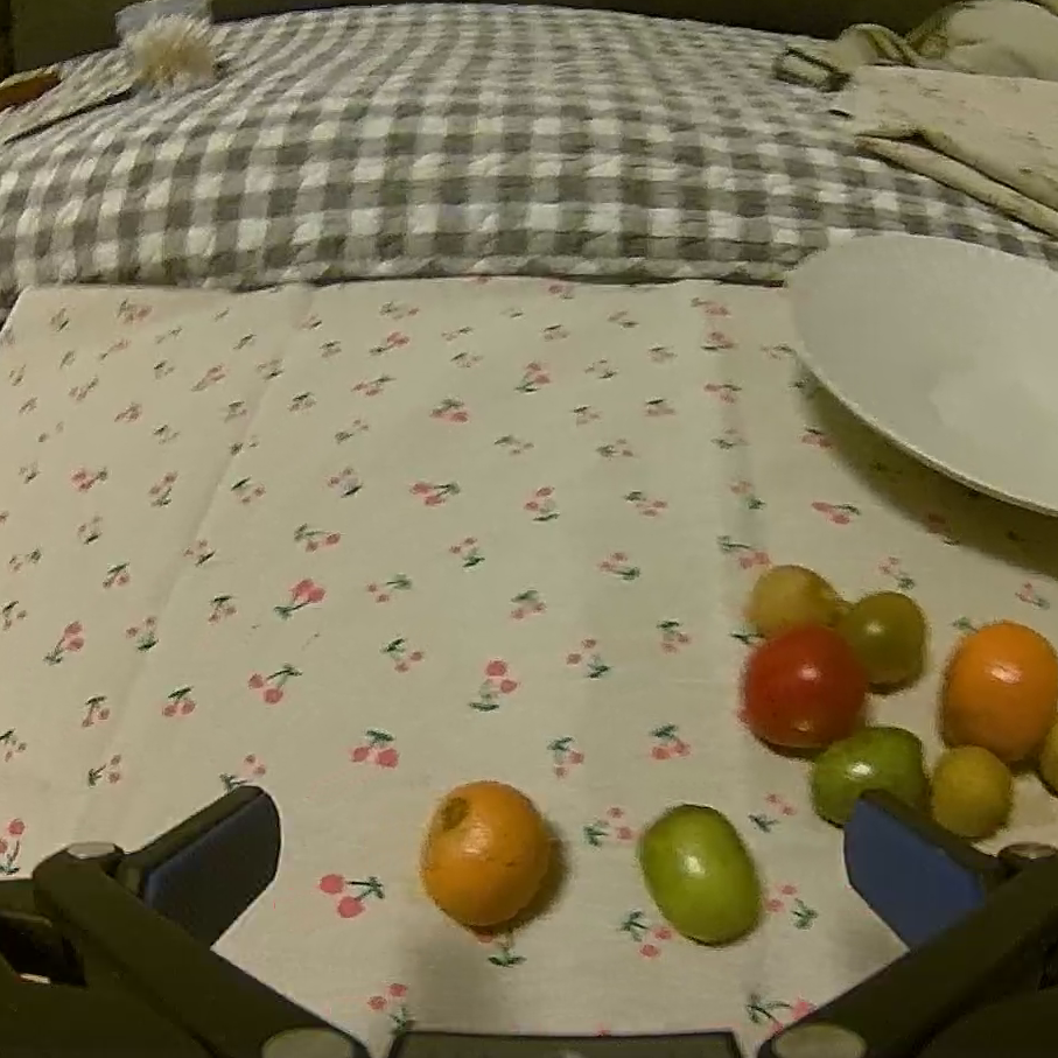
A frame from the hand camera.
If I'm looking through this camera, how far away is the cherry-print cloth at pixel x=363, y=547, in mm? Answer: Close to 303mm.
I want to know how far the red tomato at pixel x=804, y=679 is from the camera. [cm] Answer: Depth: 23.3cm.
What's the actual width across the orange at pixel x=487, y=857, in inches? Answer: My estimate is 1.2in.
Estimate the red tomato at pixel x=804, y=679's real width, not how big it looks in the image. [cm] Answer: My estimate is 3.6cm.
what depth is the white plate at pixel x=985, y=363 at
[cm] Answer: The white plate at pixel x=985, y=363 sits about 37.7cm away.
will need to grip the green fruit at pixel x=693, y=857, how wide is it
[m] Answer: The green fruit at pixel x=693, y=857: about 0.026m.
